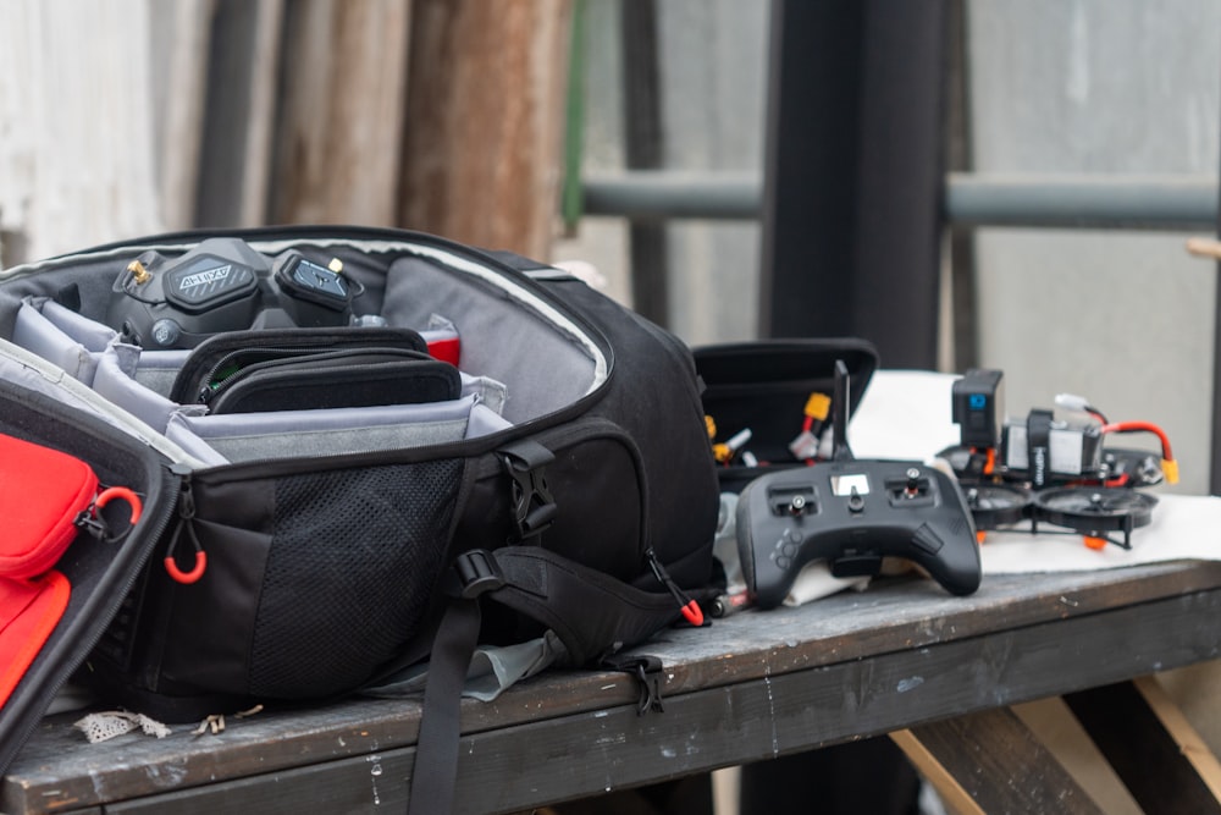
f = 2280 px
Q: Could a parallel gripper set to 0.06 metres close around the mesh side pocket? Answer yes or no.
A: No
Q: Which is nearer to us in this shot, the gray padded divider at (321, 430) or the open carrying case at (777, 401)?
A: The gray padded divider is the nearer one.
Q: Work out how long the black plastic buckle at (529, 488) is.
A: Somewhere around 0.06 metres.
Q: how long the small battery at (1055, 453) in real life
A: That's around 0.08 metres.
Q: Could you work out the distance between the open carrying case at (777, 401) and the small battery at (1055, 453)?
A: Roughly 0.23 metres in a straight line.
